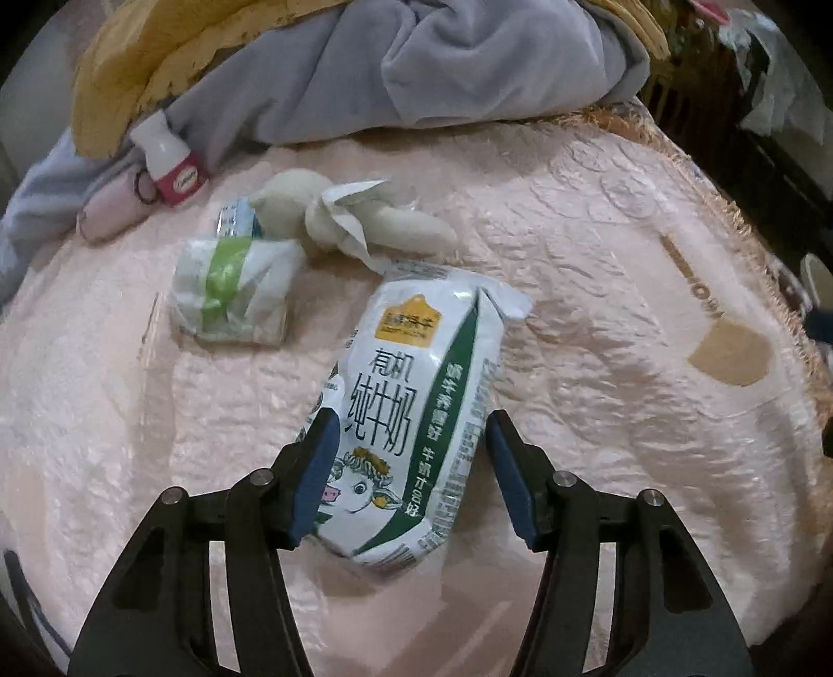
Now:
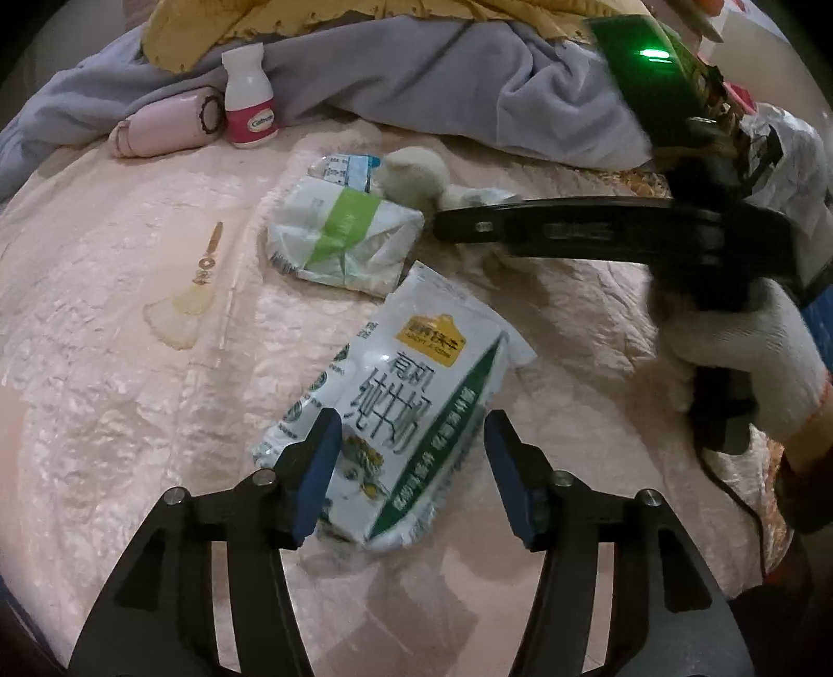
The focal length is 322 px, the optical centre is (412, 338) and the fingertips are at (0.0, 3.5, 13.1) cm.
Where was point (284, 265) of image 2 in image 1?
[188, 331]
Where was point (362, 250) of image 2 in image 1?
[239, 303]
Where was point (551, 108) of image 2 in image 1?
[442, 60]
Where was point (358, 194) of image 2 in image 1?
[238, 241]
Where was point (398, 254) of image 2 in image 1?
[272, 298]
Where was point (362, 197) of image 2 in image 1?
[240, 244]
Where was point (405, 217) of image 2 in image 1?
[273, 255]
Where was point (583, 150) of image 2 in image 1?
[507, 95]
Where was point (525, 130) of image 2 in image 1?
[428, 97]
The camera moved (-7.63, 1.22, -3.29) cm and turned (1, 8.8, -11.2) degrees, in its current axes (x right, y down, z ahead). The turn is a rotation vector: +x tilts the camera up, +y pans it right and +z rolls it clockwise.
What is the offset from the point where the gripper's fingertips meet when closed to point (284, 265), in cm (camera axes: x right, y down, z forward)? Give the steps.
In image 1: (188, 331)
Lens distortion: too large to triangulate
Depth by eye ≈ 16.5 cm
Right of the camera ≈ -7.1 cm
Down from the camera ≈ -4.1 cm
Offset = (right, down, depth) - fingertips = (-7.1, -4.1, 16.5) - (0.0, 3.5, 13.1) = (-7.1, -7.6, 3.4) cm
Between the fingers? no
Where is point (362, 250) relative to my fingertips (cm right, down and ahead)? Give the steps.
In image 1: (239, 303)
Lens distortion: too large to triangulate
Depth by eye ≈ 16.3 cm
Right of the camera ≈ -2.6 cm
Down from the camera ≈ -4.6 cm
Offset = (right, down, depth) - fingertips = (-2.6, -4.6, 16.3) - (0.0, 3.5, 13.1) = (-2.6, -8.1, 3.2) cm
Between the fingers? no
